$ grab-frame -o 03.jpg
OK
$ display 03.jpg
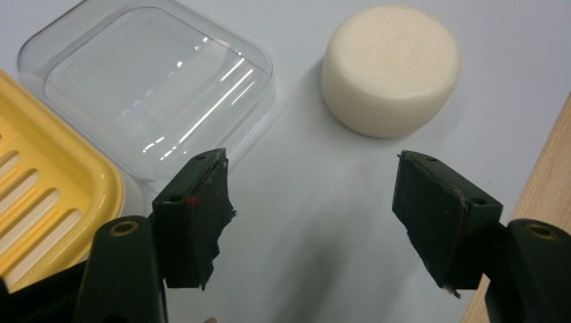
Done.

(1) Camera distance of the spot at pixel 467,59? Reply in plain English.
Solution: In camera coordinates, the spot at pixel 467,59 has a depth of 17.6 cm.
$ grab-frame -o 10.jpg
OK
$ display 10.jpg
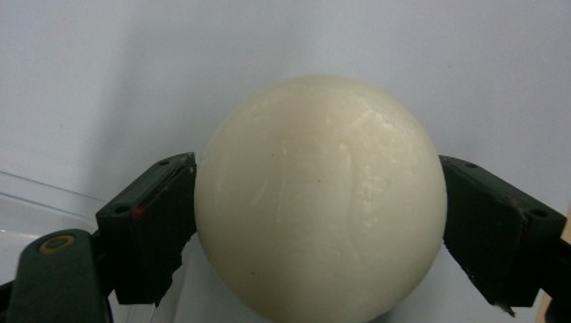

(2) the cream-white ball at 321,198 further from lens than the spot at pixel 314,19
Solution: No.
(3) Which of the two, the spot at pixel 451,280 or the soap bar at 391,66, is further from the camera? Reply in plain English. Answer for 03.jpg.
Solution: Comparing the spot at pixel 451,280 with the soap bar at 391,66, the object at greater depth is the soap bar at 391,66.
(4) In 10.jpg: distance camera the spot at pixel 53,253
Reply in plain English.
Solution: The spot at pixel 53,253 sits 5.8 cm from the camera.
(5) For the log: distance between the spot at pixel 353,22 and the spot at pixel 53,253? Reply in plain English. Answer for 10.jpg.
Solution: The 3D distance between the spot at pixel 353,22 and the spot at pixel 53,253 comes to 10.8 cm.
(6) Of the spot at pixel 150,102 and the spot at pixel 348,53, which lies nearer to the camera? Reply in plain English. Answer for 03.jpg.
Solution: Weighing the spot at pixel 150,102 against the spot at pixel 348,53 for camera distance, the nearer is the spot at pixel 348,53.
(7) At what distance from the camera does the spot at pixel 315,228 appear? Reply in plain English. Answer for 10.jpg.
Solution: The spot at pixel 315,228 has a depth from the camera of 6.8 cm.
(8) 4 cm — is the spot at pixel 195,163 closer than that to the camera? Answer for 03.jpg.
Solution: No.
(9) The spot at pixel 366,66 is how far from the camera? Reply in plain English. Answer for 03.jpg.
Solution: From the lens, the spot at pixel 366,66 is about 13.1 cm away.
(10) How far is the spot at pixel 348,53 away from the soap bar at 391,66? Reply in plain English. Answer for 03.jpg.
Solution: Going straight from the spot at pixel 348,53 to the soap bar at 391,66 covers 2.0 cm.
